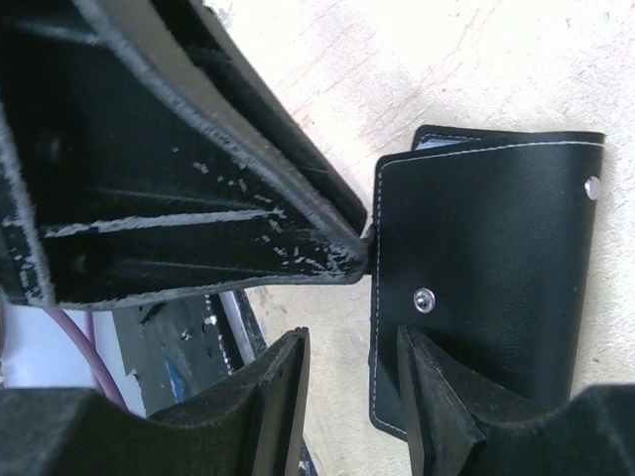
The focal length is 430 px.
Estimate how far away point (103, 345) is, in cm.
38.1
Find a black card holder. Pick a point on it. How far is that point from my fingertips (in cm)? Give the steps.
Where the fingertips would meet: pixel (354, 320), depth ≈ 14.8 cm
Black card holder: pixel (484, 203), depth ≈ 13.5 cm
Forward = object depth − fingertip depth = 13.5 − 14.8 = -1.3 cm
Right of the fingertips ≈ 4.1 cm
Down from the fingertips ≈ -3.9 cm
Straight-line distance = √(forward² + right² + down²) = √((-1.3)² + 4.1² + (-3.9)²) = 5.8 cm
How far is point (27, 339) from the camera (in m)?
0.550
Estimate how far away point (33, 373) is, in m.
0.526
